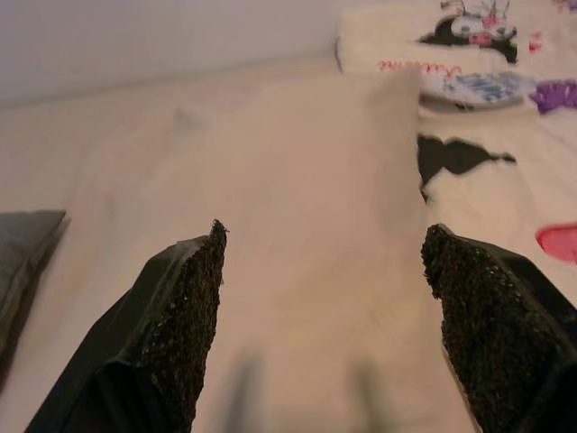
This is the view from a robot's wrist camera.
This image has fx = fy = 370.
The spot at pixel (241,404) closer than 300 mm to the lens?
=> yep
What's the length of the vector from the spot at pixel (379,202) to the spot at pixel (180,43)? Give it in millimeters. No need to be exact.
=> They're about 733 mm apart.
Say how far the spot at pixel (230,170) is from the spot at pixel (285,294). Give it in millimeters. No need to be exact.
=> Roughly 138 mm in a straight line.
